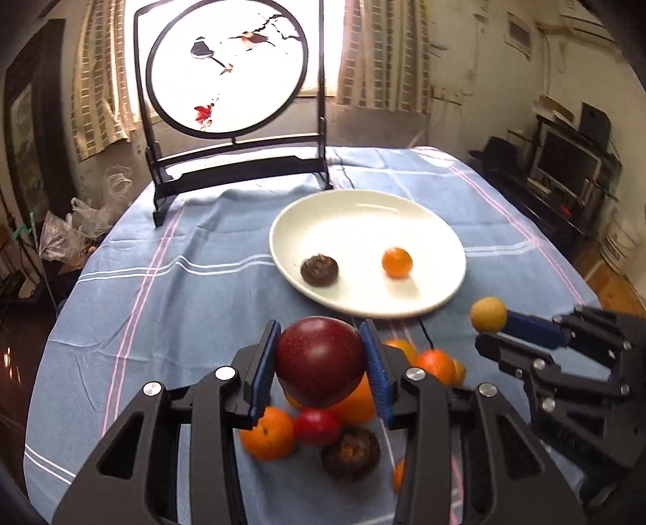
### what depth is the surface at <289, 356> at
3.7 in

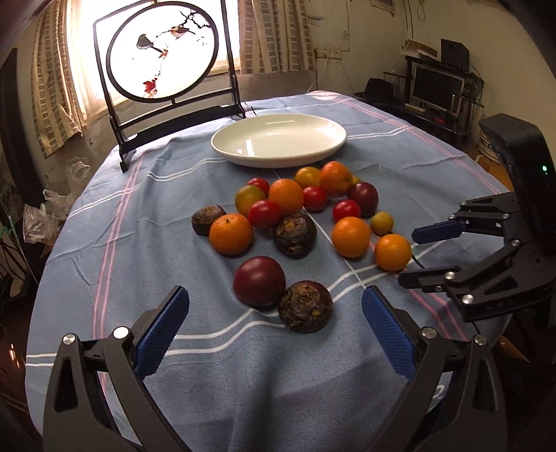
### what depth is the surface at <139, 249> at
8.6 in

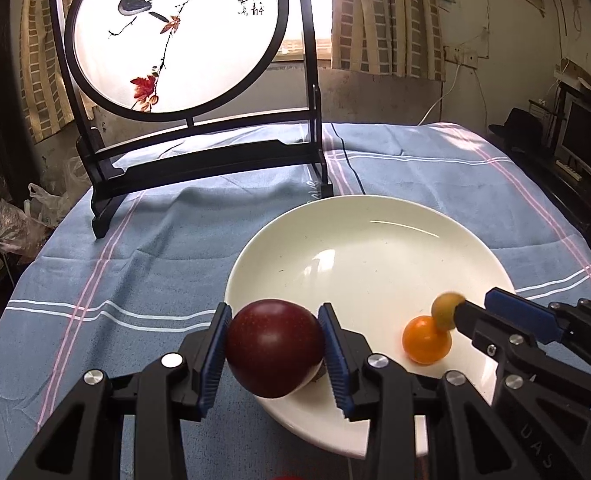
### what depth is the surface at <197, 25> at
9.3 in

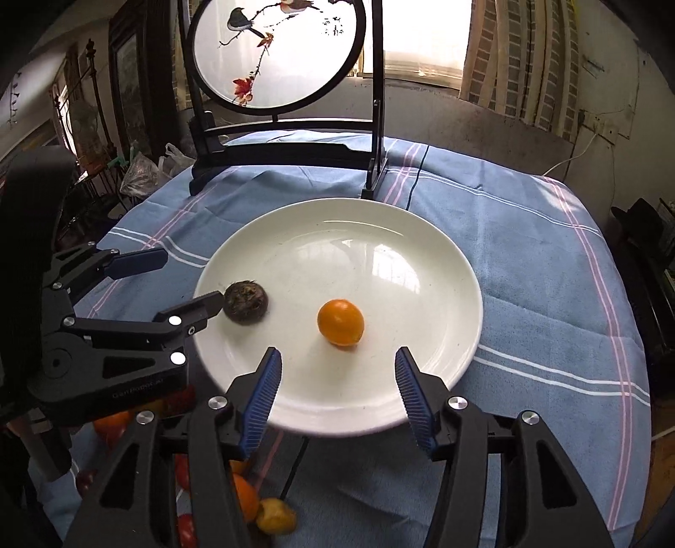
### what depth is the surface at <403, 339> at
8.2 in

